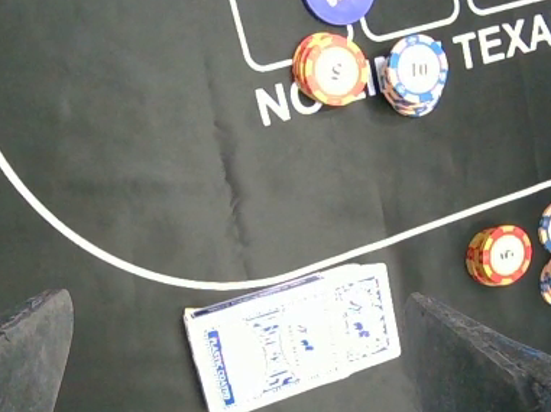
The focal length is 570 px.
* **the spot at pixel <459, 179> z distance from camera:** 39.2 centimetres
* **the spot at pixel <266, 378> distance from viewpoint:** 33.6 centimetres
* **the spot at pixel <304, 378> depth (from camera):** 34.4 centimetres
